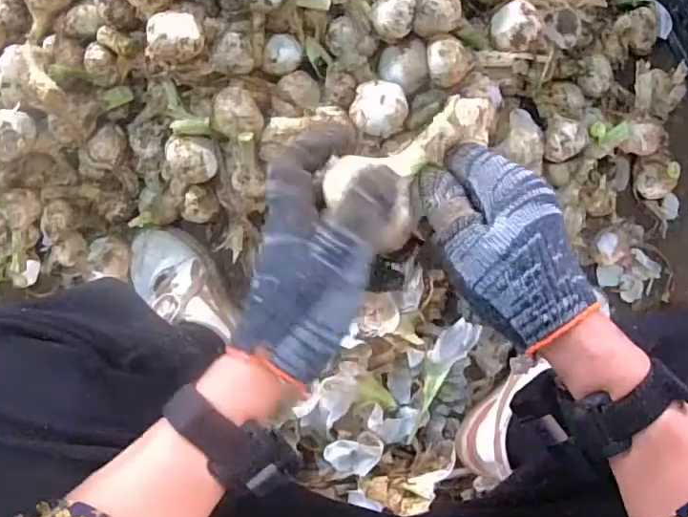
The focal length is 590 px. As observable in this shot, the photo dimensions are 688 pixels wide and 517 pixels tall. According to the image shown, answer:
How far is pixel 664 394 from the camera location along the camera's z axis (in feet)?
0.87

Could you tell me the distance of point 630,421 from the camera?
0.27m

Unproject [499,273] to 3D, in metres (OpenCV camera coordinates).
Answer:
(0.077, 0.006, 0.283)

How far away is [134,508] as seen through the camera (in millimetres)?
263

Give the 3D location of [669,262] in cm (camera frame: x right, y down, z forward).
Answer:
(40.7, -0.5, 65.2)

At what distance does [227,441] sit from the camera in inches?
11.22

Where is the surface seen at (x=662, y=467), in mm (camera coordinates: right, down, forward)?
(170, 103, 260)

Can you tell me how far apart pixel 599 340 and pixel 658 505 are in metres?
0.10

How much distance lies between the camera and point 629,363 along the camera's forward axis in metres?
0.27

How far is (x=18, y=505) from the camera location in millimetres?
262

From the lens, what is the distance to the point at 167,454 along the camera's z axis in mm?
275

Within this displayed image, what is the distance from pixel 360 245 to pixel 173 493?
6.21 inches

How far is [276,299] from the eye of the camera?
0.29 meters

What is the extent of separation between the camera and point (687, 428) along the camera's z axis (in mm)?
260
